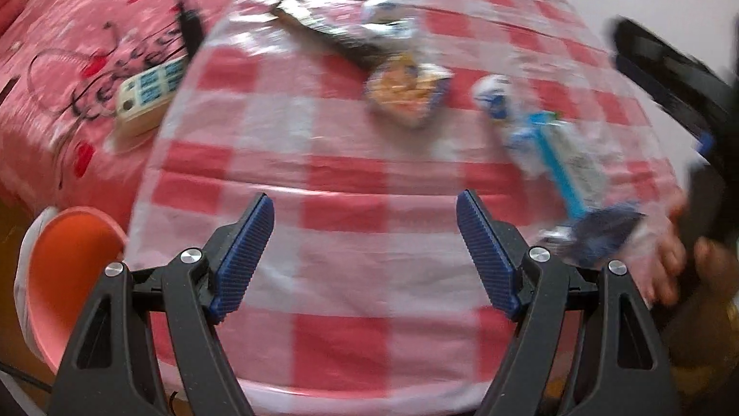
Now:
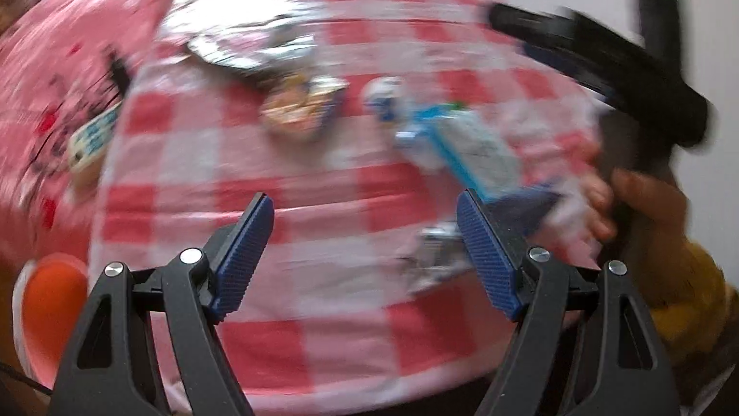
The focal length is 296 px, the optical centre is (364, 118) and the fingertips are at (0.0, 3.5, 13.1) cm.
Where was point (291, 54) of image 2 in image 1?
[396, 33]
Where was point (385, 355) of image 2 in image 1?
[467, 360]
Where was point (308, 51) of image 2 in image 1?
[412, 35]
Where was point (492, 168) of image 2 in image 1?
[590, 181]
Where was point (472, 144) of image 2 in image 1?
[575, 154]
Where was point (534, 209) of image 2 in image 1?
[625, 224]
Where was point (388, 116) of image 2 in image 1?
[499, 113]
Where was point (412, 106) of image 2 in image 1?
[518, 108]
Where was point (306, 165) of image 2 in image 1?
[410, 151]
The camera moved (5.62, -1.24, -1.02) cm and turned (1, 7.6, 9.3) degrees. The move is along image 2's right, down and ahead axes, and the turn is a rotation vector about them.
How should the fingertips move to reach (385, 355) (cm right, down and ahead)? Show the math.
Same point in image 1: (467, 360)
Lens distortion: too large to triangulate
Depth by eye ≈ 14.5 cm
Right of the camera ≈ 1.4 cm
Down from the camera ≈ 15.2 cm
From the fingertips = (right, down, depth) - fingertips = (1.4, 15.2, 14.5) - (0.0, 3.5, 13.1) = (1.4, 11.7, 1.4) cm
Between the fingers? no
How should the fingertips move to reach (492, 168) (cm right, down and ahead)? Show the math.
Same point in image 1: (590, 181)
Lens distortion: too large to triangulate
Depth by eye ≈ 20.4 cm
Right of the camera ≈ 9.5 cm
Down from the camera ≈ 3.7 cm
From the fingertips = (right, down, depth) - fingertips = (9.5, 3.7, 20.4) - (0.0, 3.5, 13.1) = (9.5, 0.2, 7.3) cm
Between the fingers? no
